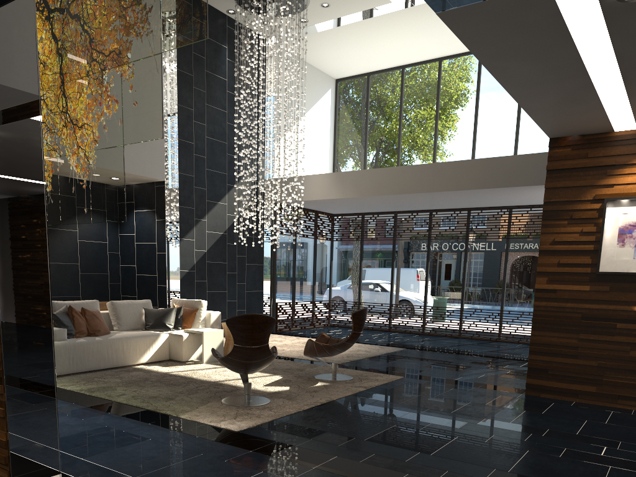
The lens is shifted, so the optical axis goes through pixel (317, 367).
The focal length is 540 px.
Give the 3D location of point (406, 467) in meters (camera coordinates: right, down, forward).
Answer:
(0.61, 0.69, 3.70)

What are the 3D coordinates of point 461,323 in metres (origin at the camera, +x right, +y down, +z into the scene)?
(3.17, -0.97, 11.80)

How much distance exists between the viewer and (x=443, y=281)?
39.4 ft

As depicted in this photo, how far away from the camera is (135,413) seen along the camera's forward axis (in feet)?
16.0

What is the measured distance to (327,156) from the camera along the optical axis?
1295cm

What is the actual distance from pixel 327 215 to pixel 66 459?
10.5 metres

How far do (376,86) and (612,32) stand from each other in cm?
1007

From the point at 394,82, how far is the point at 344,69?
47.5 inches

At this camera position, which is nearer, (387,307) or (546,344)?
(546,344)

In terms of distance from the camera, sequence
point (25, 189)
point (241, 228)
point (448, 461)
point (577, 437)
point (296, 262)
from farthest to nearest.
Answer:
point (296, 262)
point (241, 228)
point (577, 437)
point (448, 461)
point (25, 189)

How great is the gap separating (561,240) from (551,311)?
30.3 inches

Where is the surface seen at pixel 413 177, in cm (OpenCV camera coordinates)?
(173, -342, 967)

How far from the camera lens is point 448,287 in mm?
11956

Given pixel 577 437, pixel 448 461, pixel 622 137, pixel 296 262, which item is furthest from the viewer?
pixel 296 262

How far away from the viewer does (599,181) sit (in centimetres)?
549

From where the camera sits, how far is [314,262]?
42.5ft

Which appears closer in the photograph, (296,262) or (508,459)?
(508,459)

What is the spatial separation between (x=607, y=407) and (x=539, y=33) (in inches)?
150

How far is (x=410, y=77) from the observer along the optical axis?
11846mm

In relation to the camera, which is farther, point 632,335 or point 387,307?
point 387,307

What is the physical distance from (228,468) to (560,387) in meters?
4.09

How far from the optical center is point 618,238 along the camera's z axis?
545 cm

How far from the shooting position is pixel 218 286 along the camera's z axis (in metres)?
10.4
